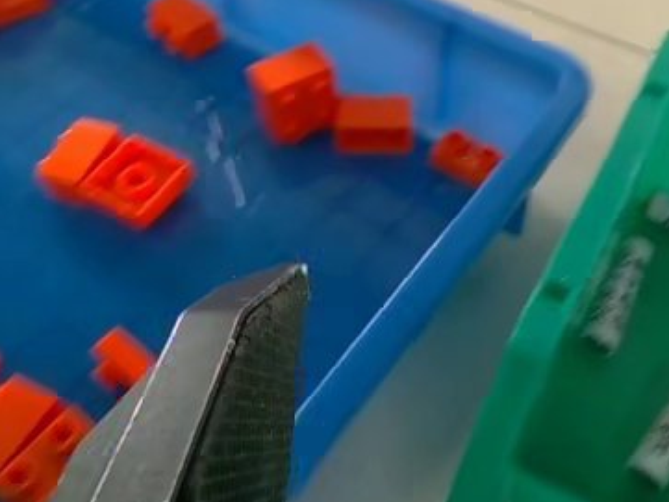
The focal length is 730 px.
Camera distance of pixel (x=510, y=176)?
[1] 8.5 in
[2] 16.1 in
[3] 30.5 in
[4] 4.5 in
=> 1
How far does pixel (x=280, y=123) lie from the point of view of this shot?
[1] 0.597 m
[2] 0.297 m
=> 2
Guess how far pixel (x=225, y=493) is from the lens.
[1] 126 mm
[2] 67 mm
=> 2
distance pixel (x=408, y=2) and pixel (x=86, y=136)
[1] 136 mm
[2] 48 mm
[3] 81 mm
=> 1
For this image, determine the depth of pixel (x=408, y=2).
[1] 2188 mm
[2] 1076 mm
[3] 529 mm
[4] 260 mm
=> 4
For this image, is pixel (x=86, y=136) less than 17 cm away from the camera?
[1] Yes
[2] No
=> 2
